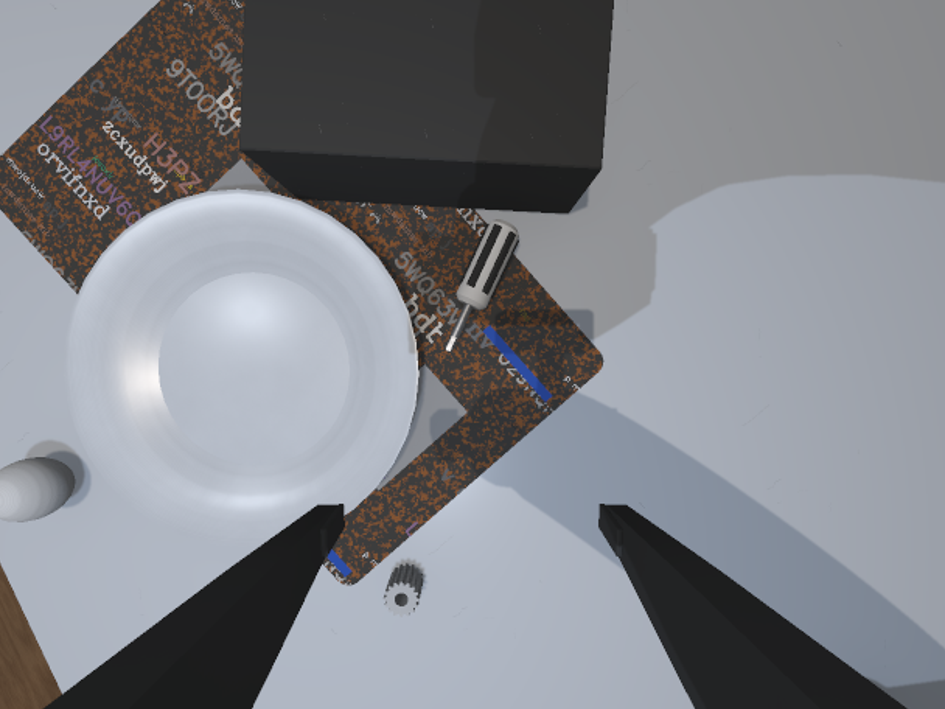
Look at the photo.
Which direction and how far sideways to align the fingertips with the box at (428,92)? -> Left 2.1 centimetres.
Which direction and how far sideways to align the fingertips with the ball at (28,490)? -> Left 27.1 centimetres.
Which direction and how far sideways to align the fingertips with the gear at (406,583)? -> Left 4.1 centimetres.
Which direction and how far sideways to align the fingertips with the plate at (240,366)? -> Left 15.5 centimetres.
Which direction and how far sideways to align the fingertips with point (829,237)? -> Right 23.7 centimetres.
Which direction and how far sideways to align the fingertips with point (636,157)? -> Right 11.0 centimetres.
